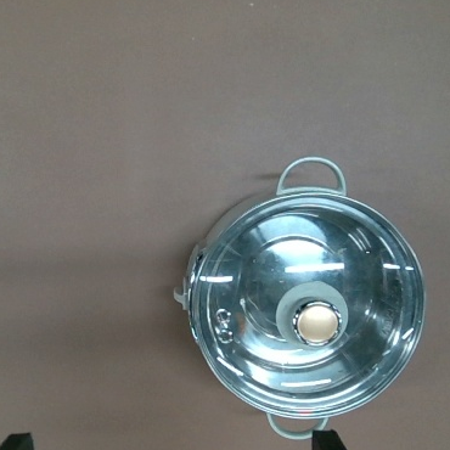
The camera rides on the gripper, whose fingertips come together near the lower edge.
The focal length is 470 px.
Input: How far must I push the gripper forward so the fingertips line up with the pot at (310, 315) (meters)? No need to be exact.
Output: 0.27
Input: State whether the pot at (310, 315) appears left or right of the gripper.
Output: right
